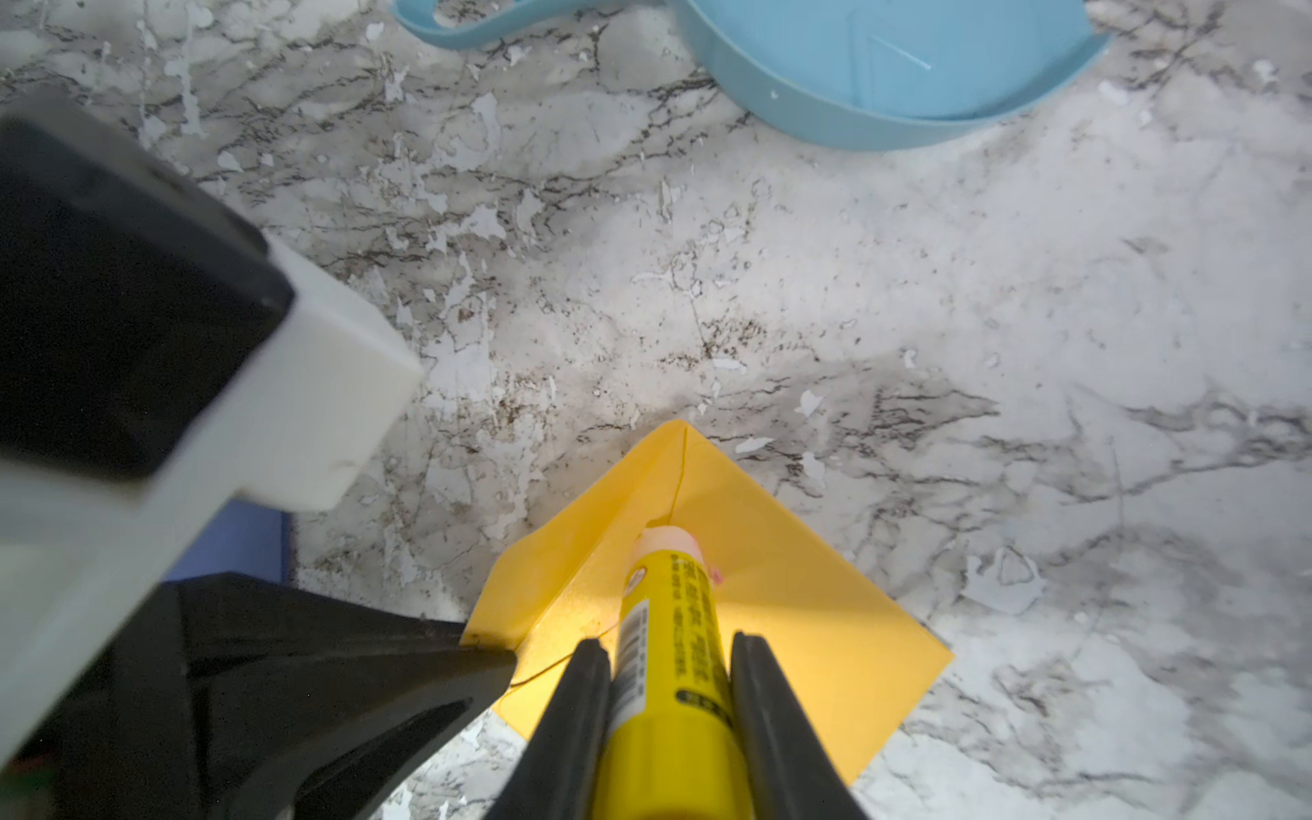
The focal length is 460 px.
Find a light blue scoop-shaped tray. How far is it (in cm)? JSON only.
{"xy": [887, 70], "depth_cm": 14.7}
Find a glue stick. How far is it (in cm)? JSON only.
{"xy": [672, 625], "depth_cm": 8.2}
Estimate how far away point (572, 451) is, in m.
0.153
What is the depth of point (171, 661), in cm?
7.7
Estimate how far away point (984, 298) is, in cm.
14.8
